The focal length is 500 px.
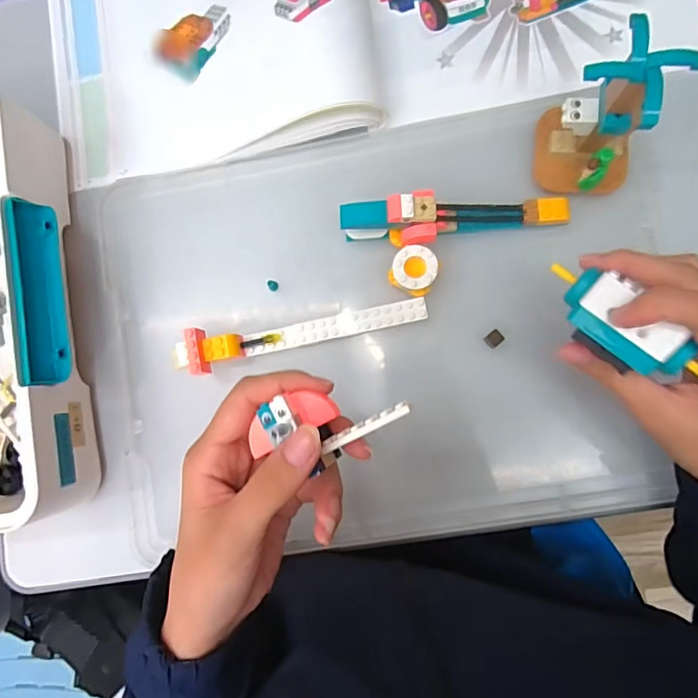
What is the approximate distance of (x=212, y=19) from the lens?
38.8 centimetres

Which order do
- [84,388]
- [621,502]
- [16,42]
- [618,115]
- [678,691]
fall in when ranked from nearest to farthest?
[678,691] < [618,115] < [621,502] < [84,388] < [16,42]

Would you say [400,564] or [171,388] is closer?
[400,564]

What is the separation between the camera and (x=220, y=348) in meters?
0.347

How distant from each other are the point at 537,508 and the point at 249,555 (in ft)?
0.715

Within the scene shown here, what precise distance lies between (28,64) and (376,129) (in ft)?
1.059

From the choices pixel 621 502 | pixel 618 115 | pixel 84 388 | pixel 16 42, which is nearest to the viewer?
pixel 618 115

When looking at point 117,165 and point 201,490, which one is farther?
point 117,165

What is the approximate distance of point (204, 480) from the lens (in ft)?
0.784

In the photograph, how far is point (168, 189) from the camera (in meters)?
0.389

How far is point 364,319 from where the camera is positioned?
355mm

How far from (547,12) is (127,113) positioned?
0.337m

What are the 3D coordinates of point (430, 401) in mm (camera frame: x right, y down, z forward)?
(61, 40, 373)

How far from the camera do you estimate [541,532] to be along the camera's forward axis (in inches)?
18.78

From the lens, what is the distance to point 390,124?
37.7 cm

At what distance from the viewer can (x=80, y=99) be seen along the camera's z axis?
0.410 m

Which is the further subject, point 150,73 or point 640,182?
point 150,73

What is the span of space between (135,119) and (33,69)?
0.136 meters

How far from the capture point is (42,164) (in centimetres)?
37.7

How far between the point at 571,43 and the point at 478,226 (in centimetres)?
16.1

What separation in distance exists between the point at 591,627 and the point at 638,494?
0.379 ft

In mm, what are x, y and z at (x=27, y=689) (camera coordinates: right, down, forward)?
(-423, 450, 656)

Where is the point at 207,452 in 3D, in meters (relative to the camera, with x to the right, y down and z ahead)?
(-0.069, 0.050, 0.241)
